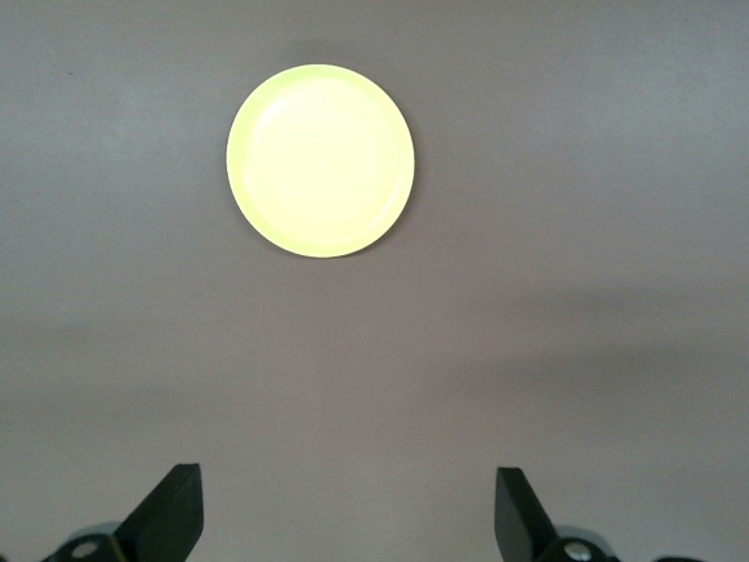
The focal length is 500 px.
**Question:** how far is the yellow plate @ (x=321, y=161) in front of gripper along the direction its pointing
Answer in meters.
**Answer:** 0.360

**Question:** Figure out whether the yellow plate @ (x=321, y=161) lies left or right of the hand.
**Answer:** left

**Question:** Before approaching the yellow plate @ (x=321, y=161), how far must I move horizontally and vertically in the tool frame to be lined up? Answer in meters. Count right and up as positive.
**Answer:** (-0.052, 0.157)

